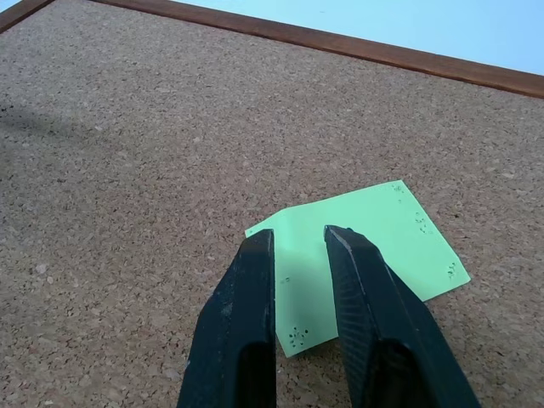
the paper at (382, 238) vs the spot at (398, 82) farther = The spot at (398, 82)
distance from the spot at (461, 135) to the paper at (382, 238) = 7.6 cm
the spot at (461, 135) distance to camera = 16.3 cm
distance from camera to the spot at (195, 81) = 19.2 cm
